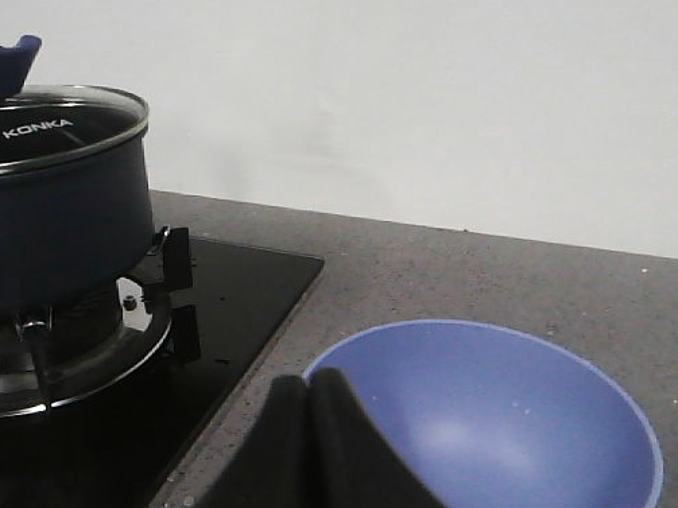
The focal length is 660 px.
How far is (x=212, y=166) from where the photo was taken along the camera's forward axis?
676 millimetres

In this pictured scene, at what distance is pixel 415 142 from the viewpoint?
60.7 cm

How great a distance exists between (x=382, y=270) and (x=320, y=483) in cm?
46.1

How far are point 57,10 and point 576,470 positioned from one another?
2.037 feet

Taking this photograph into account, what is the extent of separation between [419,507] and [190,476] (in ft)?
0.973

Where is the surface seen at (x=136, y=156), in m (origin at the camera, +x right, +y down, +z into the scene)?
(-0.121, -0.058, 0.389)

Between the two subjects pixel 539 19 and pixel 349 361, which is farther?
pixel 539 19

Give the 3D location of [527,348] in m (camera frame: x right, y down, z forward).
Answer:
(0.094, 0.047, 0.335)

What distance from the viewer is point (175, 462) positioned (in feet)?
1.147

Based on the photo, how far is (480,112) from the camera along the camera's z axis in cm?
58.1

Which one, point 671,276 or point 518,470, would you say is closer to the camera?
point 518,470

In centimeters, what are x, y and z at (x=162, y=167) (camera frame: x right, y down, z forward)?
(-18.8, -9.2, 69.4)

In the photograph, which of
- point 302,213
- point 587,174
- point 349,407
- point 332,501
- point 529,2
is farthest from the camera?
point 302,213

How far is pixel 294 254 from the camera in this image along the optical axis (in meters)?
0.560

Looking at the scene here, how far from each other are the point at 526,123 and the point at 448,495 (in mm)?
355

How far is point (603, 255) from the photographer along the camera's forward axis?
0.573 meters

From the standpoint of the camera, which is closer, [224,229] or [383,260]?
[383,260]

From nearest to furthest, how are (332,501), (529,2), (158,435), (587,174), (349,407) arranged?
(332,501) → (349,407) → (158,435) → (529,2) → (587,174)

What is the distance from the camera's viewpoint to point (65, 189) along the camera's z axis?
0.336 m

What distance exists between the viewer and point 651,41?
0.524 m

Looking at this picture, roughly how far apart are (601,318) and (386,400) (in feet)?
0.714

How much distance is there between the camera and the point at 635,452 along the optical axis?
0.277m

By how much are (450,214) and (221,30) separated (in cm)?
27.6
